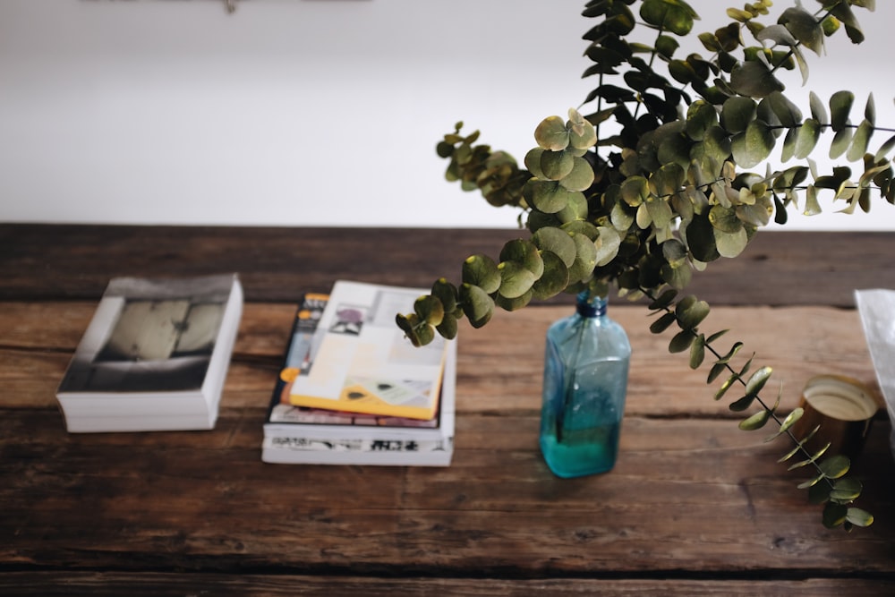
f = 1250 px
| distance from the eucalyptus branch at pixel x=756, y=421 to the magazine with yellow cover at pixel x=370, y=357 | 46 cm |
| farther of the blue glass bottle and the spot at x=255, y=301 | The spot at x=255, y=301 |
| the eucalyptus branch at pixel x=756, y=421 range from camera | 99 cm |
| distance camera to the stack of books at pixel x=362, y=385 | 126 cm |
| estimated 3D distance, the blue glass bottle at pixel x=583, y=389 to the stack of books at pixel x=362, y=385 | 23 cm |
| range to the magazine with yellow cover | 131 cm |
| deeper of the spot at x=237, y=250 and the spot at x=504, y=399 | The spot at x=237, y=250 |
